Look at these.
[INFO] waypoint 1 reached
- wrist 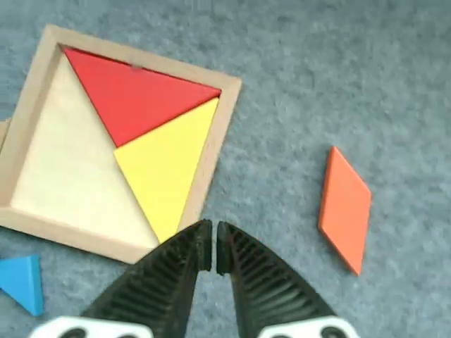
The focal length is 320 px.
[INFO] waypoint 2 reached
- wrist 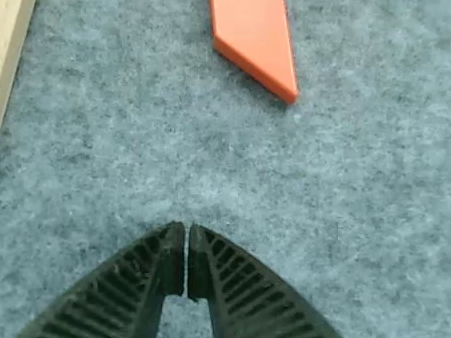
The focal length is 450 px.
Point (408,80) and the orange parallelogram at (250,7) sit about 6 cm from each other.
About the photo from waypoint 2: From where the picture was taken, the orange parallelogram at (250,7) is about 15 cm away.
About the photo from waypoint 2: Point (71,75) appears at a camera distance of 16 cm.
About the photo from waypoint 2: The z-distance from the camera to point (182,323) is 14 cm.
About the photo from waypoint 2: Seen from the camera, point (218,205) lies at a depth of 15 cm.
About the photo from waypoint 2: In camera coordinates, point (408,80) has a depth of 16 cm.
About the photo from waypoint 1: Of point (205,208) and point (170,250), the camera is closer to point (170,250).
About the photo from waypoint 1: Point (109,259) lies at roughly 19 cm from the camera.
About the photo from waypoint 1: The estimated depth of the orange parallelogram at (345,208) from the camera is 18 cm.
